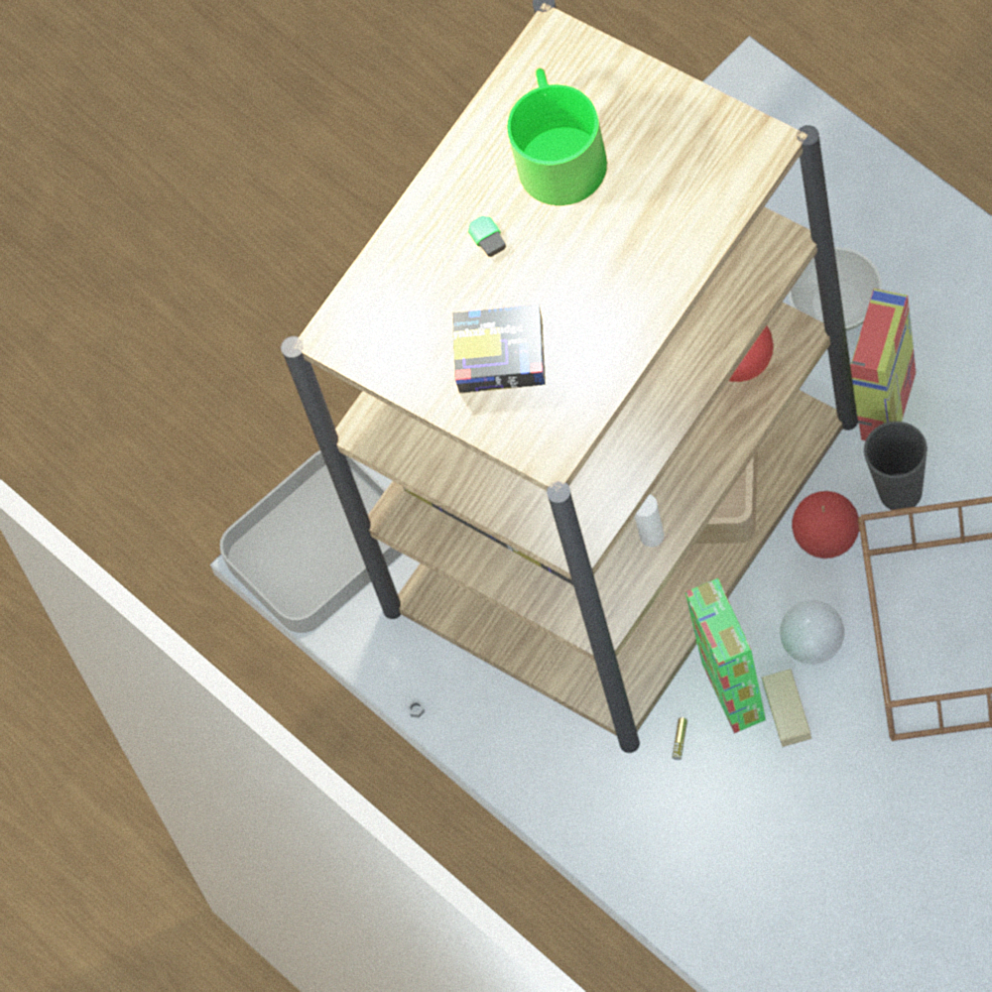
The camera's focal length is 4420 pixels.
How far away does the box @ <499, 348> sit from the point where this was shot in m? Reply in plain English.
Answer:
Along the camera's viewing axis, the box @ <499, 348> is 4.04 metres out.
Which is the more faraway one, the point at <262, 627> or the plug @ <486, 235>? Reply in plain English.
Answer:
Between the point at <262, 627> and the plug @ <486, 235>, the greater distance from the camera belongs to the point at <262, 627>.
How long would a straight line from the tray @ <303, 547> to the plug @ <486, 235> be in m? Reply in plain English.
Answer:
distance from the tray @ <303, 547> to the plug @ <486, 235> is roughly 0.68 metres
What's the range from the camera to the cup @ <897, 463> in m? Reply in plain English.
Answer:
The distance from the camera to the cup @ <897, 463> is 4.61 metres.
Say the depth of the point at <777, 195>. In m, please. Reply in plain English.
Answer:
From the look of it, the point at <777, 195> is 4.80 metres from the camera.
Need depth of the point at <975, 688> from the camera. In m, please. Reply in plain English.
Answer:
The point at <975, 688> has a depth from the camera of 4.52 metres.
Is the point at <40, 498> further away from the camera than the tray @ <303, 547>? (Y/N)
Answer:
Y
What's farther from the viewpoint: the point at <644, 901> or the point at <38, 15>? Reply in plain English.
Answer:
In terms of distance to the camera, between the point at <644, 901> and the point at <38, 15> the larger belongs to the point at <38, 15>.
